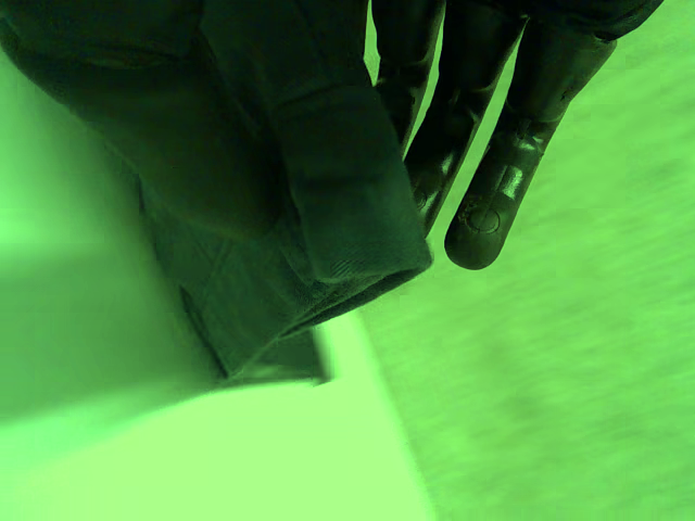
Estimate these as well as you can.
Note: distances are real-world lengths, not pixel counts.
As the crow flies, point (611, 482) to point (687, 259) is 256 mm.
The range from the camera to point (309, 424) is 381 mm.
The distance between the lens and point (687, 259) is 451 mm.
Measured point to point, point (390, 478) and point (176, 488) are 356 mm apart.
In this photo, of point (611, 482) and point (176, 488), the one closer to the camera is point (176, 488).
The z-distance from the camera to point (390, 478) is 514 mm.
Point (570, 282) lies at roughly 485 mm from the camera.
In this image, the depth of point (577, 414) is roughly 479 mm.
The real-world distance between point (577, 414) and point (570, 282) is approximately 149 mm.
